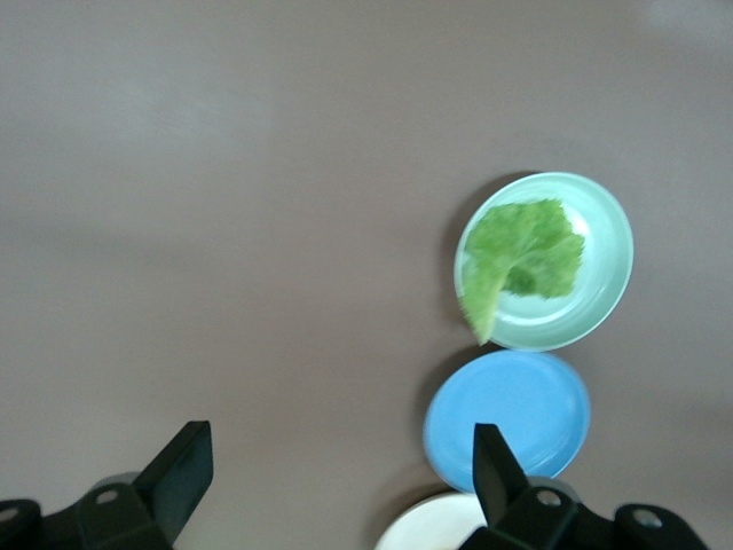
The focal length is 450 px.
1. how far between the spot at (263, 109) and the spot at (21, 50)
Measure in centimeters.
Looks like 23.2 centimetres.
2. Looking at this photo, what's the depth of the spot at (263, 109)? Measure in centimeters.
Roughly 45.0 centimetres.
3. What distance separates the spot at (344, 477) from the camera? Measure in centimeters.
Somewhere near 56.2 centimetres.
4. Let me know whether the spot at (21, 50) is farther from the camera than 89 centimetres.
no
5. From the camera, how far is the spot at (608, 102)? Measure in centimeters.
Looks like 47.1 centimetres.
6. Depth reading at the spot at (443, 369)? Measure in centimeters.
I'd say 53.5 centimetres.
7. Report the depth value at the spot at (711, 205). Measure in centimeters.
Roughly 50.6 centimetres.
